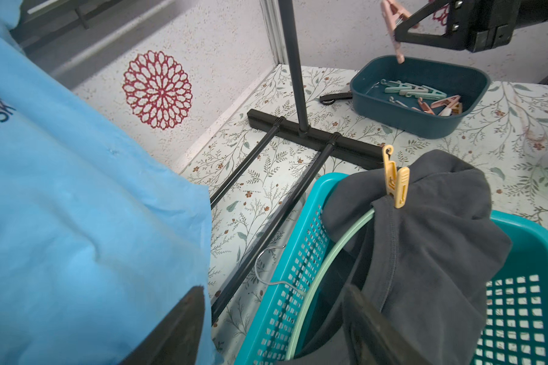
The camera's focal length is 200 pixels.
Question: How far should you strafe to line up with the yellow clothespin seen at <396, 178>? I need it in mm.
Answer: 134 mm to the right

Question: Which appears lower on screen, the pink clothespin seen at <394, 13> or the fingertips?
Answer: the fingertips

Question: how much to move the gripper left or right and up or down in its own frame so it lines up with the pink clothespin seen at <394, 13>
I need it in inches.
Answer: 6.1 in to the right, then 6.0 in up

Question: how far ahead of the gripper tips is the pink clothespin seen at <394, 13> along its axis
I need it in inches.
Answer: 10.8 in

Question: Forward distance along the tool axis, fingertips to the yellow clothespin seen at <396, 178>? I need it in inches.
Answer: 5.7 in

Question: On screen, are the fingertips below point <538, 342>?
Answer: no

